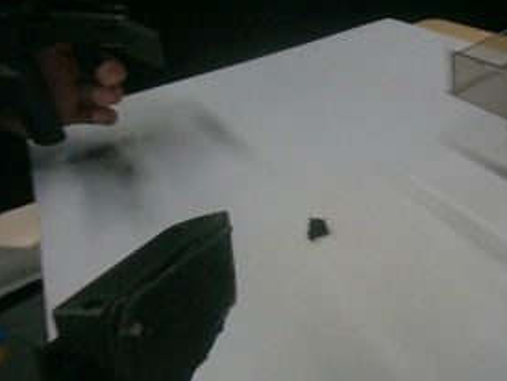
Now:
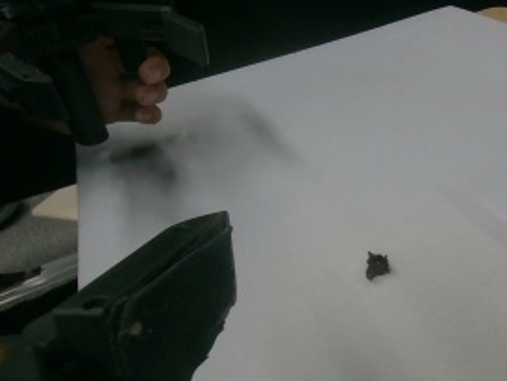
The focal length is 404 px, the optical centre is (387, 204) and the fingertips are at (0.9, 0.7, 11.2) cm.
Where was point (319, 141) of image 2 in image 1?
[267, 134]
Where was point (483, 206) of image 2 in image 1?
[411, 179]
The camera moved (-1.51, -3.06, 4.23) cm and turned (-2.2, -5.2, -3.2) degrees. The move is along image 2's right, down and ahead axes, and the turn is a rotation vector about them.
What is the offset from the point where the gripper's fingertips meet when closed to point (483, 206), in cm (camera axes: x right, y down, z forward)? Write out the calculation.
Same point in image 1: (411, 179)
Lens distortion: small
Corrected for the turn = (411, 179) rotated by (2.2, 5.2, 3.2) degrees = (450, 165)
Parallax in y = 165 - 206 = -41 px
Pixels from centre = 165 - 204 = -39 px
Depth = (focal length × move down - pixels from centre × move ahead) / parallax = (404 × (-3.06) - (-39) × 4.23) / (-41) = (-1236.24 - (-164.97)) / (-41) = -1071.27 / (-41) = 26.1 cm
Right of the camera = (x - centre x) × depth / focal length = (483 - 387) × 26.1 / 404 = 6.2 cm
Down from the camera = (y - centre y) × depth / focal length = (206 - 204) × 26.1 / 404 = 0.1 cm
Offset = (right, down, depth) - fingertips = (6.2, 0.1, 26.1) - (0.9, 0.7, 11.2) = (5.3, -0.6, 14.9) cm
Would the fingertips close on that exact spot? no
